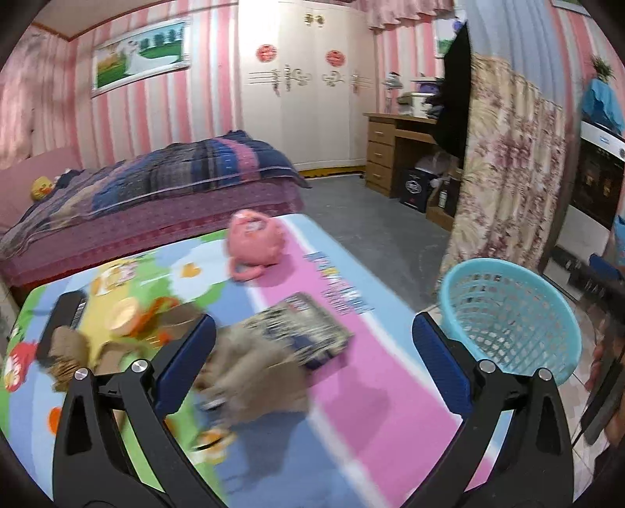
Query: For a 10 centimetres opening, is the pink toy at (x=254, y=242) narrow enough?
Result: yes
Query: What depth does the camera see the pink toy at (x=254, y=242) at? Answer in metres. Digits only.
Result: 0.319
